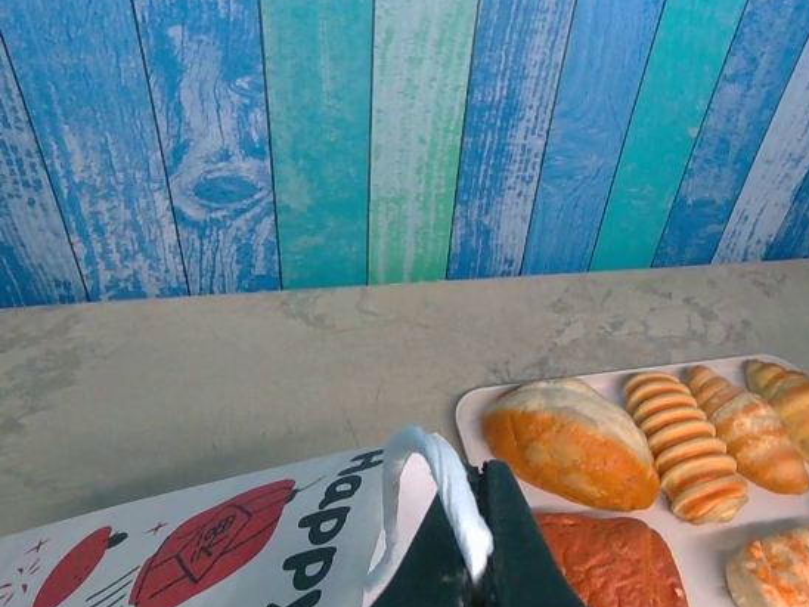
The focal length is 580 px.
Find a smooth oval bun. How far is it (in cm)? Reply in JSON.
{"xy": [569, 440], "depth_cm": 44.3}
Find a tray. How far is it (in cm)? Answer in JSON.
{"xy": [703, 547], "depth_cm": 44.3}
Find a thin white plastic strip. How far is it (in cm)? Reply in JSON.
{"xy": [474, 536], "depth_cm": 6.9}
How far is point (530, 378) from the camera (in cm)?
56.9
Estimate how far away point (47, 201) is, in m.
0.522
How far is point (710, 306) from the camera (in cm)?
70.6
